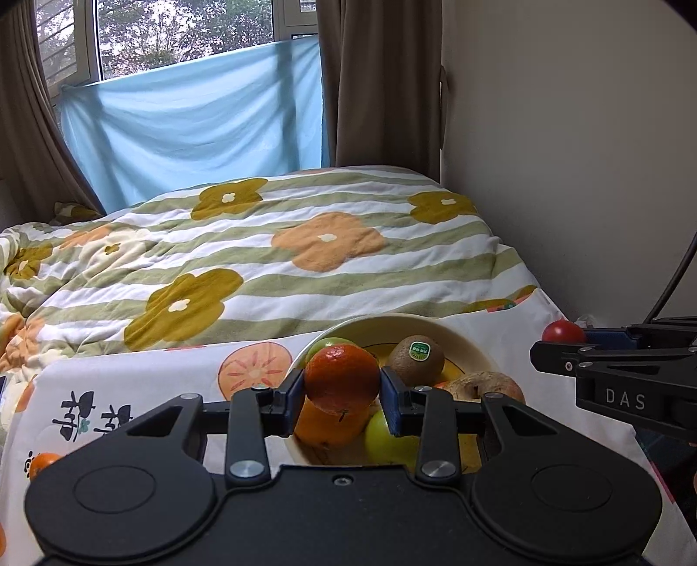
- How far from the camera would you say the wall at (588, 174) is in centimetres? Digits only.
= 60.2
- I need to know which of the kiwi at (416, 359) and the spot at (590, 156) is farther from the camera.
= spot at (590, 156)
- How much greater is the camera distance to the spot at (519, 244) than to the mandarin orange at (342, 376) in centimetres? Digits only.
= 83.9
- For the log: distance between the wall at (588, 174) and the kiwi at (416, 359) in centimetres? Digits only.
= 75.1
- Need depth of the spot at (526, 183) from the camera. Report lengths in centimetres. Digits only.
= 85.6
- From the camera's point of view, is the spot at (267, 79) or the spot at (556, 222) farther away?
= spot at (267, 79)
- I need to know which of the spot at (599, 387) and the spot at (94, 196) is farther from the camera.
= spot at (94, 196)
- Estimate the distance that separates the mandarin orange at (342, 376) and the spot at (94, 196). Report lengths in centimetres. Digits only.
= 175.7
